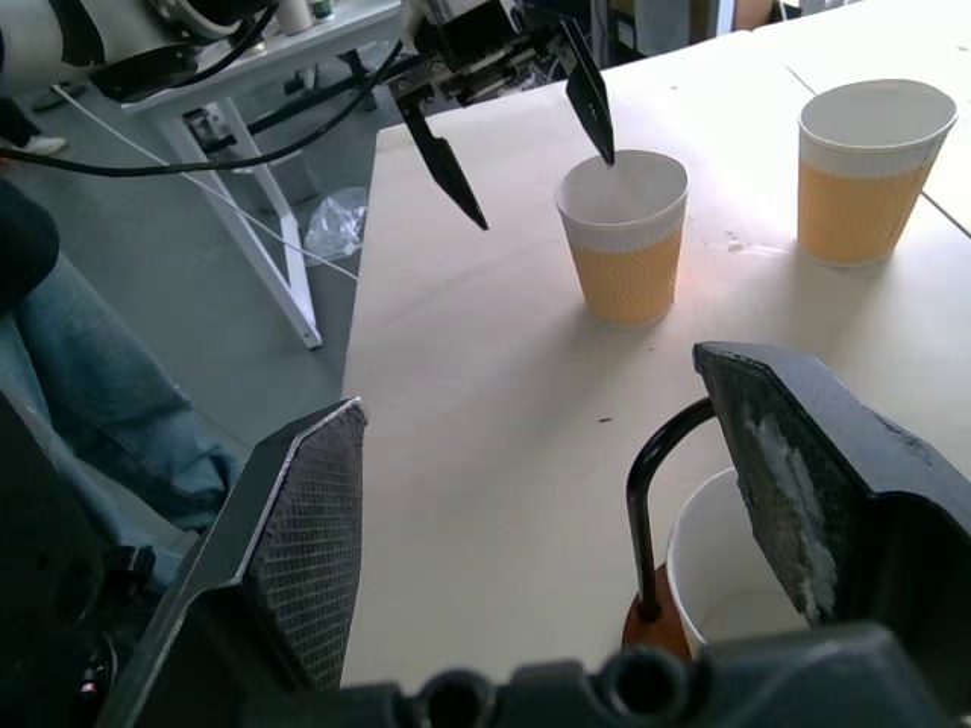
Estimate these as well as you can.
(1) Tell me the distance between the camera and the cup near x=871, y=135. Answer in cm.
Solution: around 32.7 cm
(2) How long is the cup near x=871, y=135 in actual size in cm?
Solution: around 10.3 cm
